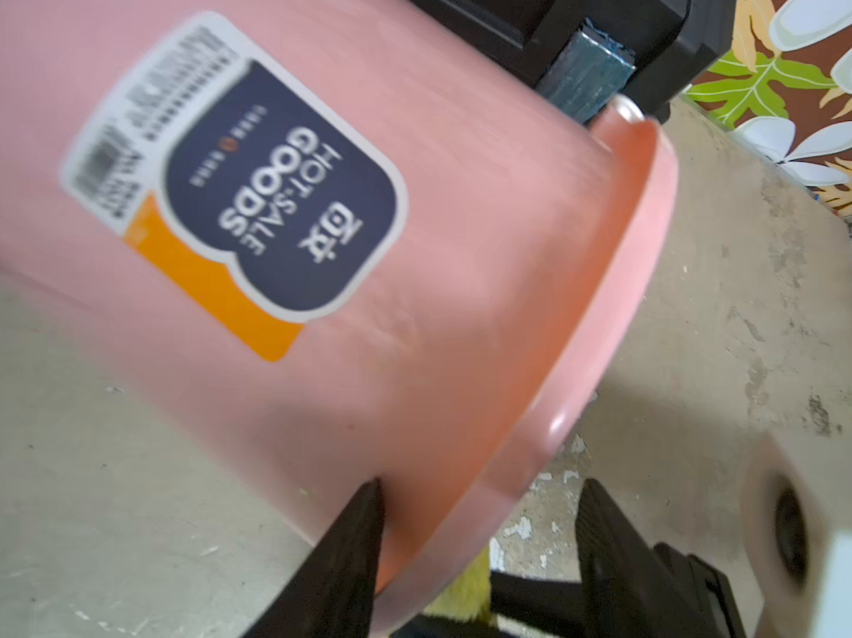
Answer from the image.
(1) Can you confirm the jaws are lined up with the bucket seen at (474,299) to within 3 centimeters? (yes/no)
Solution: No
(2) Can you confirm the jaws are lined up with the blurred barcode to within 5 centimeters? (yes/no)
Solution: No
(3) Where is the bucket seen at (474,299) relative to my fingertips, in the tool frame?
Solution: 0.3 centimeters left, then 4.5 centimeters up, then 1.5 centimeters forward
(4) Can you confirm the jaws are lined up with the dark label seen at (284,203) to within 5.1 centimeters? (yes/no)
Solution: No
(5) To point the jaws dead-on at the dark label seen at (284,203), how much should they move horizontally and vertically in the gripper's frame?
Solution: 4.6 centimeters left, then 6.2 centimeters up
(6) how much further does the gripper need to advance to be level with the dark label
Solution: ~2.5 centimeters
